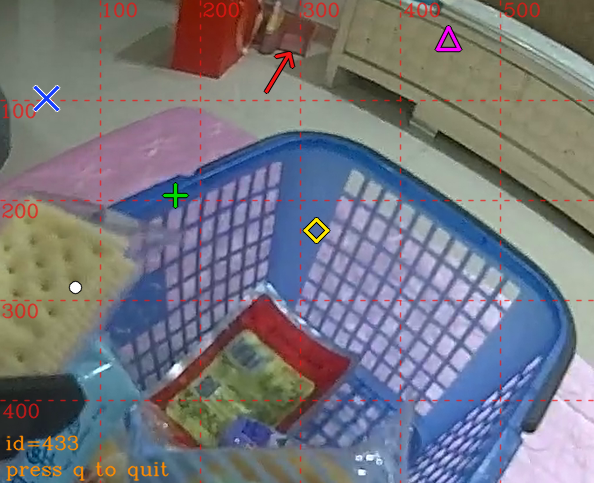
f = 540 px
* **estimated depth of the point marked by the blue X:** 1.41 metres
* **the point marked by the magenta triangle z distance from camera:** 1.42 metres
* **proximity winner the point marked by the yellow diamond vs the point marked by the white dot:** the point marked by the white dot
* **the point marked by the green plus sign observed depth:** 0.23 metres
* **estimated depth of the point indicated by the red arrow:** 1.90 metres
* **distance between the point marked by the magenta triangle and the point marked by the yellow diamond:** 1.32 metres
